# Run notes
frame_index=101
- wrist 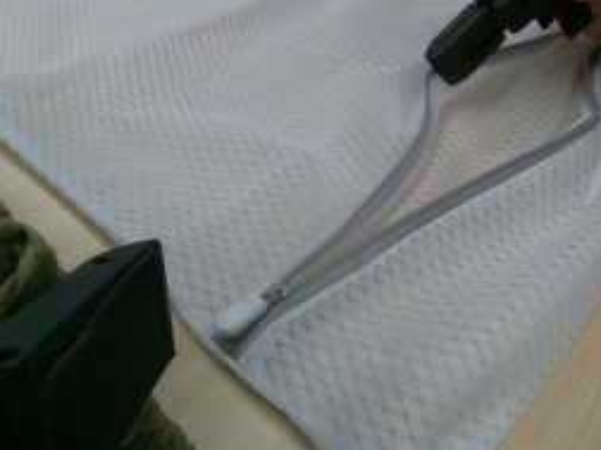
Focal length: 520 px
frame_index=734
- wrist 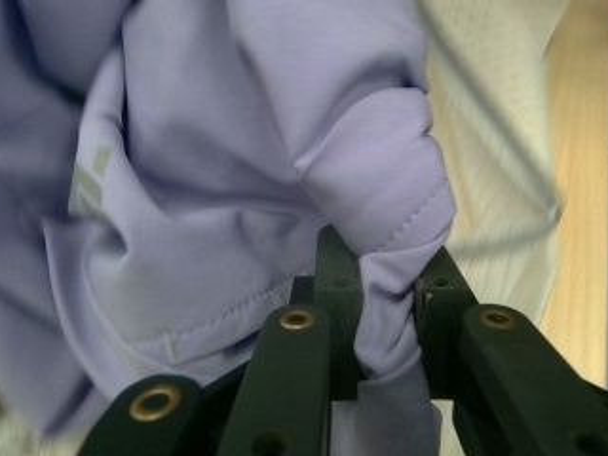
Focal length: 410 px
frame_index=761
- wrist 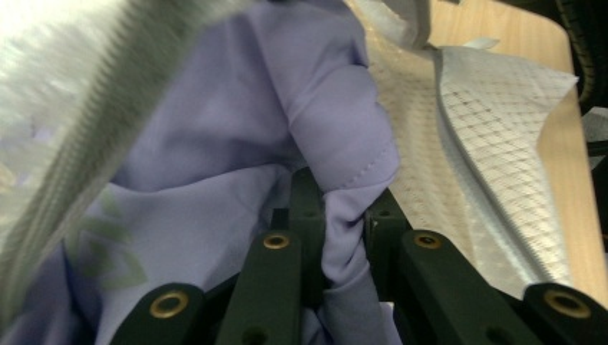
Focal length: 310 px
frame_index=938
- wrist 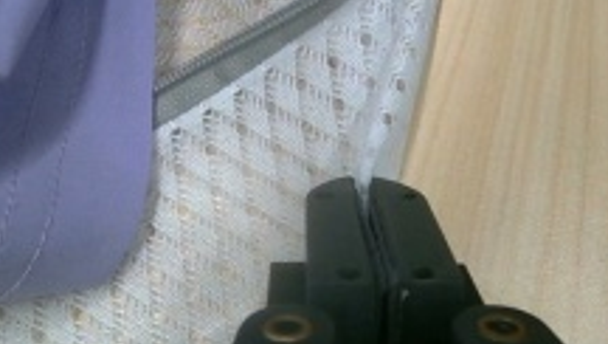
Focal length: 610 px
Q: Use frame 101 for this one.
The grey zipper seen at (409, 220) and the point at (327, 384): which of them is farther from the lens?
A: the grey zipper seen at (409, 220)
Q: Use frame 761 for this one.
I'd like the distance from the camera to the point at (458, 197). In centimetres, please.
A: 16.9 cm
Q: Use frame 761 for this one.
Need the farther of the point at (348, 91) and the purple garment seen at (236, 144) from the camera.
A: the purple garment seen at (236, 144)
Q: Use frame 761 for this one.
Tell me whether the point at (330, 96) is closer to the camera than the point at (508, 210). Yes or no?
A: yes
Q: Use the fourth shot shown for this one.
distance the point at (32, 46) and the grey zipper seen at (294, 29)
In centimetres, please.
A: 5.6 cm
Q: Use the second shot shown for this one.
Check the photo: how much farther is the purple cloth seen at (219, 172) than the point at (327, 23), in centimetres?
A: 2.3 cm
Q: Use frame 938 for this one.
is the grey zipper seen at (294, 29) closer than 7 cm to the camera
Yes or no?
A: no
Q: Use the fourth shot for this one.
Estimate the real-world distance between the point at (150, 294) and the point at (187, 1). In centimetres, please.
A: 7.9 cm
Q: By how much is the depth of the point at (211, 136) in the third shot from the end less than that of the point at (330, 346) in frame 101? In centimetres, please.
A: 9.1 cm
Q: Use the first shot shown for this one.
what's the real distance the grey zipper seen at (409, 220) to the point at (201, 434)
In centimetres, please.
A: 12.7 cm
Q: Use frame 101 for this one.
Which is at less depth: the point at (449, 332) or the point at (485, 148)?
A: the point at (449, 332)
